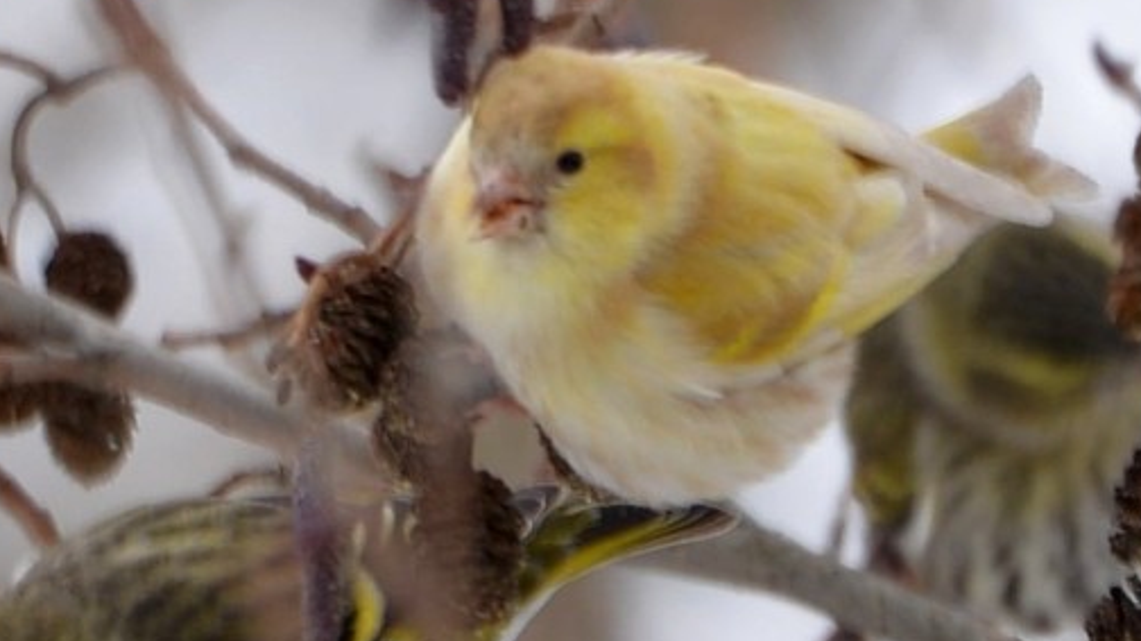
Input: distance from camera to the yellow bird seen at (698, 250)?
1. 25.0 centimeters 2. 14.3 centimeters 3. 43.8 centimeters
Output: 3. 43.8 centimeters
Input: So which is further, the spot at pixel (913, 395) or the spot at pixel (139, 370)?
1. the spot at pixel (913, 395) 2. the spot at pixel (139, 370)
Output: 1. the spot at pixel (913, 395)
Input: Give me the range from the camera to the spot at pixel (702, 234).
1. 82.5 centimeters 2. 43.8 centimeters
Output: 2. 43.8 centimeters
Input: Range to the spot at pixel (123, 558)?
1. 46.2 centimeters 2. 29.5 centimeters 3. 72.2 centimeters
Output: 1. 46.2 centimeters
